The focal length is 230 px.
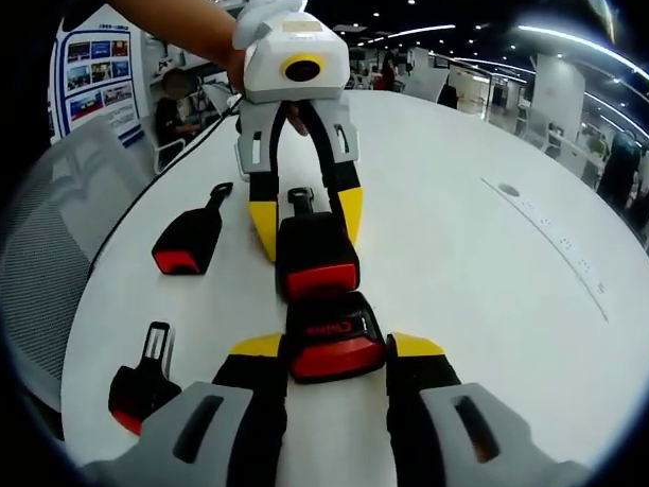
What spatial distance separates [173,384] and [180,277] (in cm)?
9.9

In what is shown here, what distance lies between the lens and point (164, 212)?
0.831 ft

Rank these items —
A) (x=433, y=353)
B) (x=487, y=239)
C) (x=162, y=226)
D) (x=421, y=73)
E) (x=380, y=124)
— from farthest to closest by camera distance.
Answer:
(x=421, y=73) → (x=380, y=124) → (x=162, y=226) → (x=487, y=239) → (x=433, y=353)

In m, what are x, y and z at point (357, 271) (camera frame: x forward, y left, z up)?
(0.139, -0.021, -0.017)

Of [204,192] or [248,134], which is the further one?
[204,192]

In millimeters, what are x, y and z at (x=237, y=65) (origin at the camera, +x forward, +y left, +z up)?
(148, 82, 164)

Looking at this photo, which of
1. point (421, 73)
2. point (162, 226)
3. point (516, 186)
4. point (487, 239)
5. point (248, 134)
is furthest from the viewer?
point (421, 73)

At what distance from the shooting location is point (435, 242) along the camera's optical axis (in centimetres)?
18.8

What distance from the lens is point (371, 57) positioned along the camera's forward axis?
449.9 cm

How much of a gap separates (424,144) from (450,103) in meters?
4.440

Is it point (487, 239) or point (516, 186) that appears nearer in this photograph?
point (487, 239)

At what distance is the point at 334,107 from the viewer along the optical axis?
161 millimetres

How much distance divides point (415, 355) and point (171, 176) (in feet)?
1.549

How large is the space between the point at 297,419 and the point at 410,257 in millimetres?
147

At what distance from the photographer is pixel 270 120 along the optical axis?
151 millimetres

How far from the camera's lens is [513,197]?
24.9 centimetres

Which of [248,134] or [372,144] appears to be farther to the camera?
[372,144]

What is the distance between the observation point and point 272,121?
0.152 m

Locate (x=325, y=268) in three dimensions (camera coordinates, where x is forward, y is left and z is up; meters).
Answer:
(0.134, 0.000, -0.015)

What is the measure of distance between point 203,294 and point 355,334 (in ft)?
0.408

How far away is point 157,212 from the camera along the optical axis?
0.256 meters

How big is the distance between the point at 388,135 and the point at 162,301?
0.500 metres

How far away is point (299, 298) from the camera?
5.44 inches
